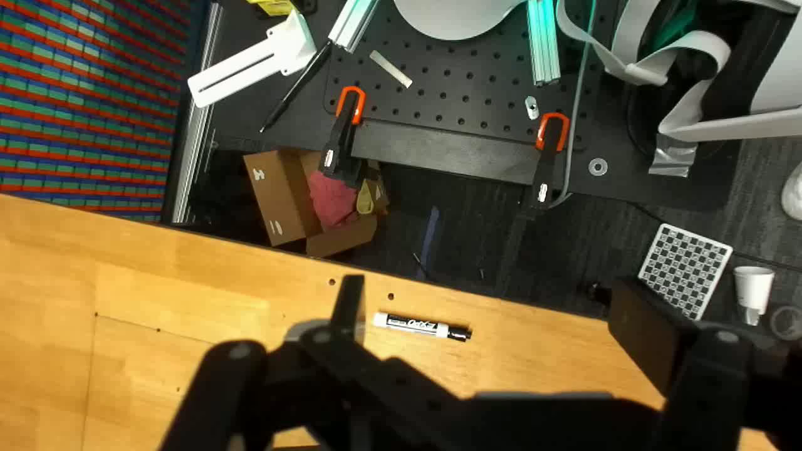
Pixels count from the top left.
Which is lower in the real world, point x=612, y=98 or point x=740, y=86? Point x=612, y=98
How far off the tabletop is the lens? About 55.6cm
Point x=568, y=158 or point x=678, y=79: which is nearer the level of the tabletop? Point x=568, y=158
